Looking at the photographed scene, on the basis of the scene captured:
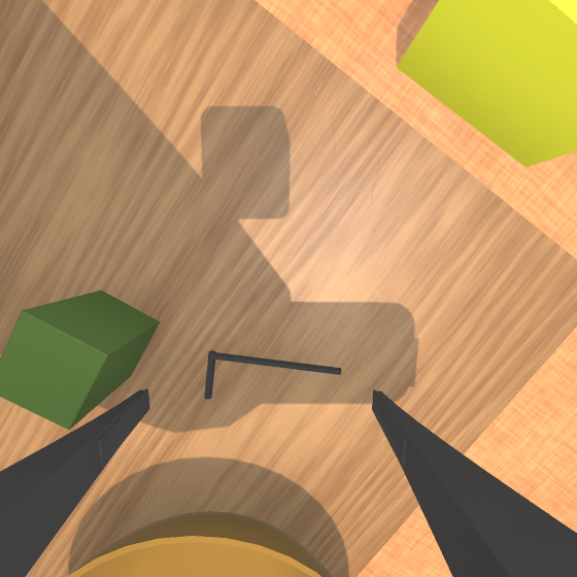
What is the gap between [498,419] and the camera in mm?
154

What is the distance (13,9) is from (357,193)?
0.551 feet

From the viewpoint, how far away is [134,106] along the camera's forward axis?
0.12m

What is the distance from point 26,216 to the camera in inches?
5.20

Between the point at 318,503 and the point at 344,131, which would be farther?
the point at 318,503

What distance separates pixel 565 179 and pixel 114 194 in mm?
217

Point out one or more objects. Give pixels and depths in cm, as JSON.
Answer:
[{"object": "hex key", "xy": [258, 361], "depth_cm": 14.2}, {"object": "block", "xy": [72, 354], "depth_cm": 9.8}]

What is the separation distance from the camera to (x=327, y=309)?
0.466 ft

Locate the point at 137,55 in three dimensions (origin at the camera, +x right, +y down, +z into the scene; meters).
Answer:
(-0.067, -0.103, 0.122)

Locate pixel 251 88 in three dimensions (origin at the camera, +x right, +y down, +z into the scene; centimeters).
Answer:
(-1.7, -9.0, 12.5)

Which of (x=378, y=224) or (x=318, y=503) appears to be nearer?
(x=378, y=224)

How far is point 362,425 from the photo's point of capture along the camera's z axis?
0.15m

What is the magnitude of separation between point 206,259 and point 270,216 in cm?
3.8

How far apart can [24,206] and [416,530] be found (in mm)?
275

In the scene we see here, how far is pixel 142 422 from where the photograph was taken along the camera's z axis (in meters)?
0.15

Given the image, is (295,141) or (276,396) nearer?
(295,141)

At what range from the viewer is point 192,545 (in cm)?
15.9

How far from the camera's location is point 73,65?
0.400 ft
